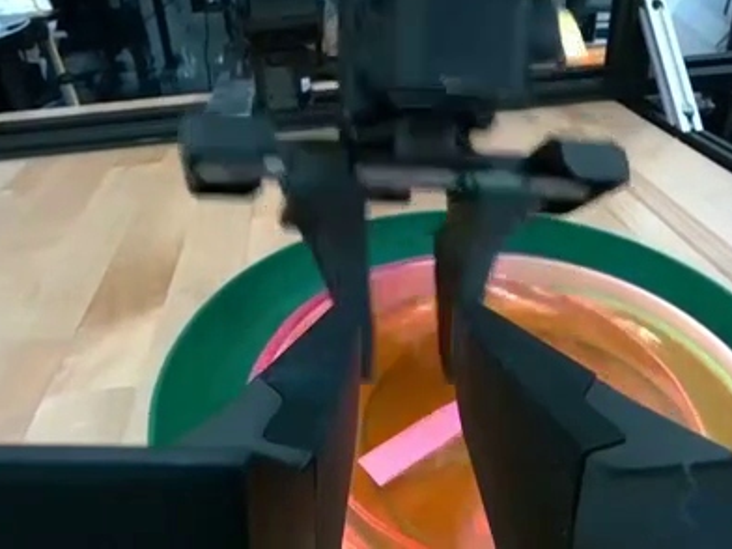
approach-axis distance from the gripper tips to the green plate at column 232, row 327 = 15 cm.
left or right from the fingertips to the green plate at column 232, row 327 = Left.
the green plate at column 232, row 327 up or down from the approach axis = Down.
